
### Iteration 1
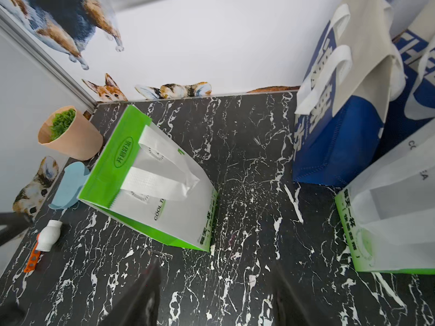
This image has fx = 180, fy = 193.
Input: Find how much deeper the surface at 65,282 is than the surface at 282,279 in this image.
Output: roughly 35.8 cm
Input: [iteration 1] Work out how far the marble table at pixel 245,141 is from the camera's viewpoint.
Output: roughly 47.0 cm

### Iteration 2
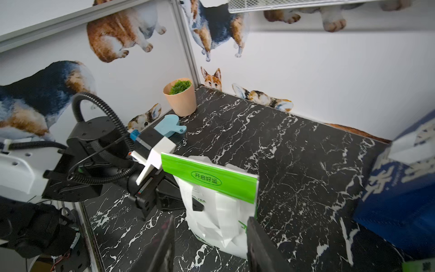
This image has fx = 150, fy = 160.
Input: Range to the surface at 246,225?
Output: roughly 18.2 cm
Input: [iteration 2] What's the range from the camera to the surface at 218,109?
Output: roughly 67.7 cm
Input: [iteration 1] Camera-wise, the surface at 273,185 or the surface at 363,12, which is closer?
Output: the surface at 363,12

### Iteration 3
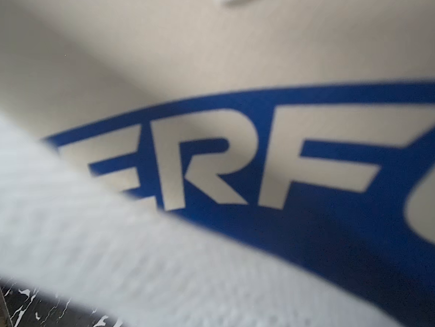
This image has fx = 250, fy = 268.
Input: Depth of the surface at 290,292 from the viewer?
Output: roughly 6.4 cm
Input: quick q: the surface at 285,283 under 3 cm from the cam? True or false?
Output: false
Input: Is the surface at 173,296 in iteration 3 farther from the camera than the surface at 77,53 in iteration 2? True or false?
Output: false
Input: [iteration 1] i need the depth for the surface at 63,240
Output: roughly 48.9 cm

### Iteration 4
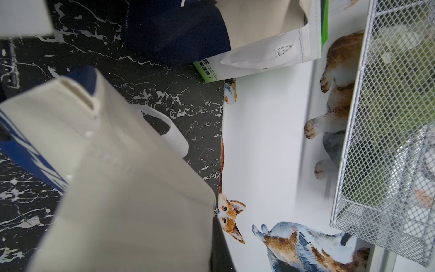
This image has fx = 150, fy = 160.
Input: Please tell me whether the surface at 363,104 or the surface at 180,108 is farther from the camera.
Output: the surface at 180,108
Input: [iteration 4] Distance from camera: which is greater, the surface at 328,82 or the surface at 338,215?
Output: the surface at 328,82
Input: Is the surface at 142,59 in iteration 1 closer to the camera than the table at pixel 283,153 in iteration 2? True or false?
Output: false
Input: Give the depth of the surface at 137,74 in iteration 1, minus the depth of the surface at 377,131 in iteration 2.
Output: 17.1 cm
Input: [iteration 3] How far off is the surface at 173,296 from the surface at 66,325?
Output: roughly 26.2 cm
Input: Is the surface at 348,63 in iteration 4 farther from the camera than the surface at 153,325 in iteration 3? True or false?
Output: true
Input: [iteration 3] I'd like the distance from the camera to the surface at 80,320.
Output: roughly 24.9 cm
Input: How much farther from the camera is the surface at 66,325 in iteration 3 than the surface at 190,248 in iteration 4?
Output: 18.1 cm
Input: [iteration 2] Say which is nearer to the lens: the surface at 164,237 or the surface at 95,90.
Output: the surface at 164,237
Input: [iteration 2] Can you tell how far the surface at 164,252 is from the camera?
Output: roughly 7.1 cm
